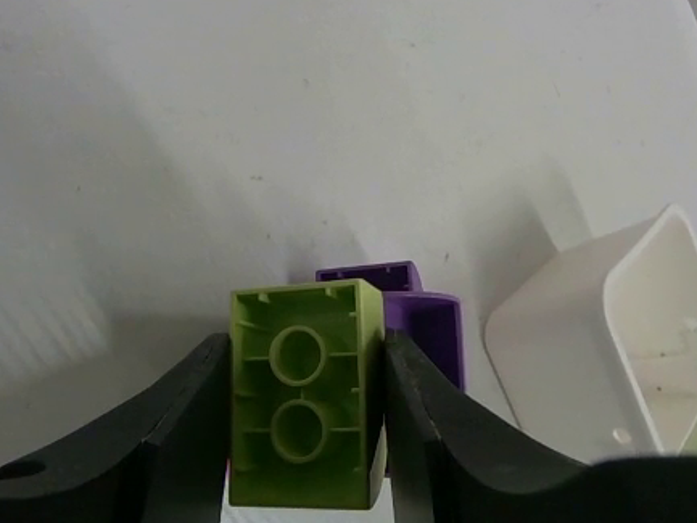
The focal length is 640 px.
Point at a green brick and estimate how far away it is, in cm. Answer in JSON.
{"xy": [308, 396], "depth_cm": 13.4}
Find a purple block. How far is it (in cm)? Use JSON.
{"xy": [395, 275], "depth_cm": 19.3}
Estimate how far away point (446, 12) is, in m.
0.293
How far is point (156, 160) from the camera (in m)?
0.185
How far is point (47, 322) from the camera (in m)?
0.158
